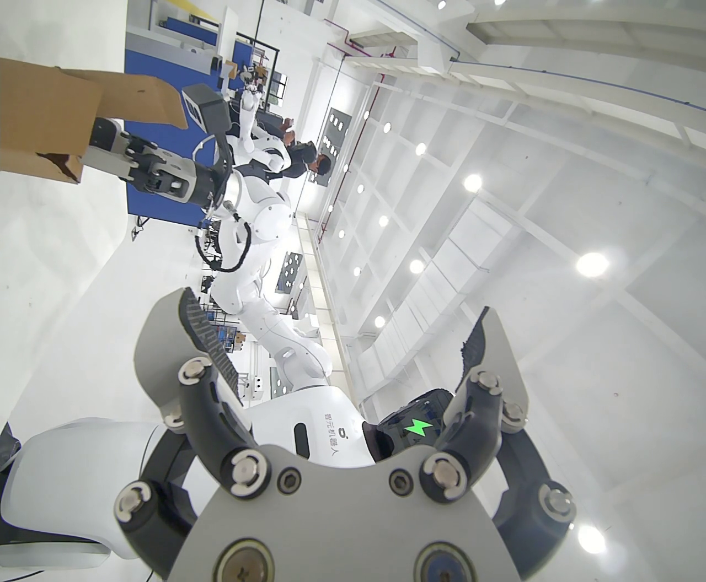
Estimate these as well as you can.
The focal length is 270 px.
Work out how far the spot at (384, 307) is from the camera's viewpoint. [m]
6.914 m
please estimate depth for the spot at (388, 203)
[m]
6.865 m
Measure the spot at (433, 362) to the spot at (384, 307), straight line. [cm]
188.0 cm
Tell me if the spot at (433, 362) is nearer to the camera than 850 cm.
yes
